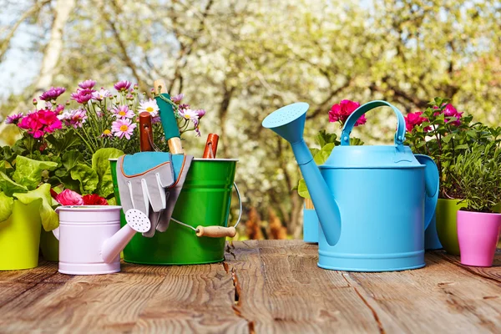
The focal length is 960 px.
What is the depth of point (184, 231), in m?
1.847
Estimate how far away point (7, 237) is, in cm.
180.8
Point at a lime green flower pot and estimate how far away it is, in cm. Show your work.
Location: (448, 224)
Edges: (447, 199), (449, 253)
Span in pixels = √((449 − 447)² + (253 − 199)²) = 54 px
Real span ≈ 11.1 cm
Distance from the camera = focal length × real span ÷ span in pixels = 960 × 11.1 ÷ 54 = 197.3 cm
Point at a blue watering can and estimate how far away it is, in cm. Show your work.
Location: (366, 194)
Edges: (297, 103), (419, 266)
Span in pixels = √((419 − 297)² + (266 − 103)²) = 204 px
Real span ≈ 38.3 cm
Distance from the camera = focal length × real span ÷ span in pixels = 960 × 38.3 ÷ 204 = 180.2 cm
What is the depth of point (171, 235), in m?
1.845
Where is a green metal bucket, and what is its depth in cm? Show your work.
Location: (190, 212)
Edges: (149, 264), (237, 160)
Span in pixels = √((237 − 149)² + (264 − 160)²) = 136 px
Real span ≈ 26.5 cm
Distance from the camera = focal length × real span ÷ span in pixels = 960 × 26.5 ÷ 136 = 187.1 cm
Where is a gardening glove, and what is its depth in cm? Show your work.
Location: (145, 183)
Edges: (144, 152), (147, 235)
Span in pixels = √((147 − 144)² + (235 − 152)²) = 83 px
Real span ≈ 15.5 cm
Distance from the camera = focal length × real span ÷ span in pixels = 960 × 15.5 ÷ 83 = 179.3 cm
